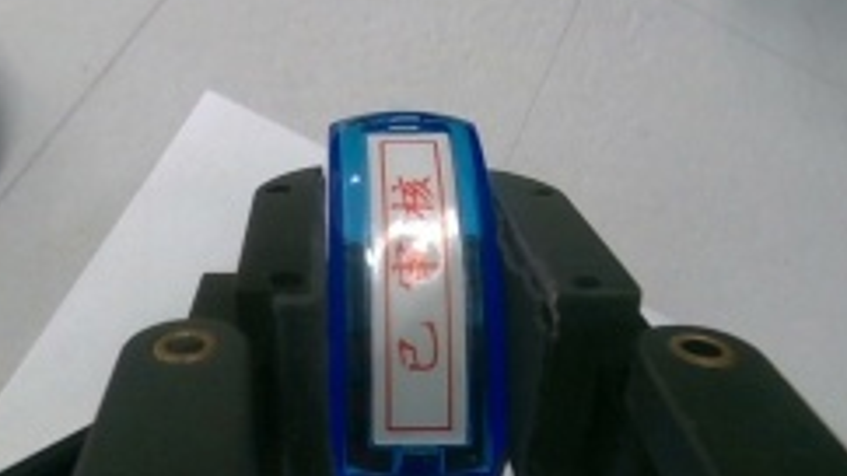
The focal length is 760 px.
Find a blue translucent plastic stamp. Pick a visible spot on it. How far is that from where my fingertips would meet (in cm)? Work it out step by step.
Where the fingertips would meet: pixel (383, 275), depth ~ 10.8 cm
Blue translucent plastic stamp: pixel (414, 239), depth ~ 8.1 cm
Ahead = object depth - fingertip depth = 8.1 - 10.8 = -2.7 cm
Right of the fingertips ~ 0.2 cm
Down from the fingertips ~ -0.3 cm
Distance = sqrt(ahead**2 + right**2 + down**2) = sqrt((-2.7)**2 + 0.2**2 + (-0.3)**2) = 2.7 cm
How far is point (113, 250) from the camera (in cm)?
15.4
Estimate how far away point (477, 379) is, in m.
0.09
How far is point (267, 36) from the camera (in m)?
0.18
